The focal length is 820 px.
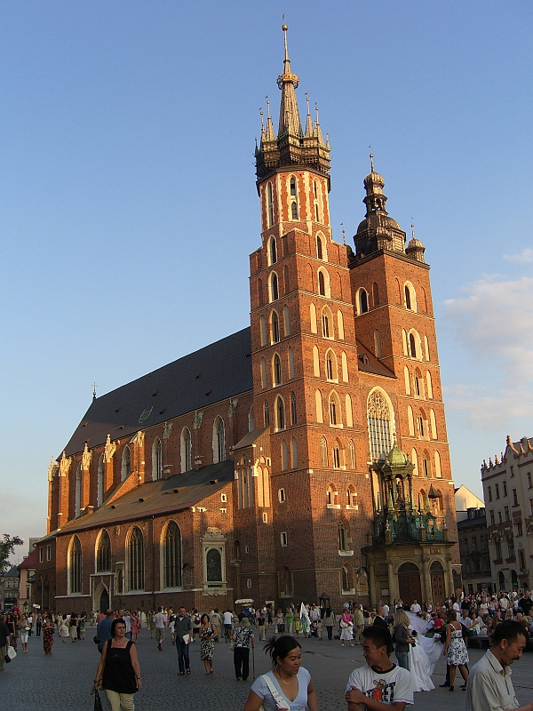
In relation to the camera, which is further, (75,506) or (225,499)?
(75,506)

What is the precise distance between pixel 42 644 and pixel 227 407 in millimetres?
18723

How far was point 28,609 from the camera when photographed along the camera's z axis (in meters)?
63.6

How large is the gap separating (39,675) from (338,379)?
2640cm

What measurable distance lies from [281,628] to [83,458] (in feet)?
112

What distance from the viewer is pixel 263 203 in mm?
47469

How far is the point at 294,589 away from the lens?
39281 mm

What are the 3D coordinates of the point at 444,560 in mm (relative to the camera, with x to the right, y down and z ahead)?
(8773, 10086, 40250)

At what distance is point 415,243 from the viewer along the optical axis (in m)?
51.6

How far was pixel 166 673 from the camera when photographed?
1872cm

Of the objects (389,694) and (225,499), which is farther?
(225,499)

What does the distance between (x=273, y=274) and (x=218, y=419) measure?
1009 centimetres

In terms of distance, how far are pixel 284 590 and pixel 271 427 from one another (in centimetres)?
819

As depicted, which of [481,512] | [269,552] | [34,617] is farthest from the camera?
[481,512]

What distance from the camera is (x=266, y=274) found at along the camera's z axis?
45469 millimetres

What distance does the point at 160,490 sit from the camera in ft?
165

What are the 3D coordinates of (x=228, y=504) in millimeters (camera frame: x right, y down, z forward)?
(-1967, 7750, 42562)

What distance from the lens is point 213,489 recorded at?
43.1 m

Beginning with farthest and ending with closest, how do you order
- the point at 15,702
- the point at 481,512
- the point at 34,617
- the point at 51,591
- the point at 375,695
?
the point at 481,512, the point at 51,591, the point at 34,617, the point at 15,702, the point at 375,695

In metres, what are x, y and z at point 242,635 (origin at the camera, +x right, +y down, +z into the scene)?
(-0.48, 5.52, 16.14)

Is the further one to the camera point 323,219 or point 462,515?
point 462,515

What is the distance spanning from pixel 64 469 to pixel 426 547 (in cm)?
3412

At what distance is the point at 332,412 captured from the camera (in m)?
42.2
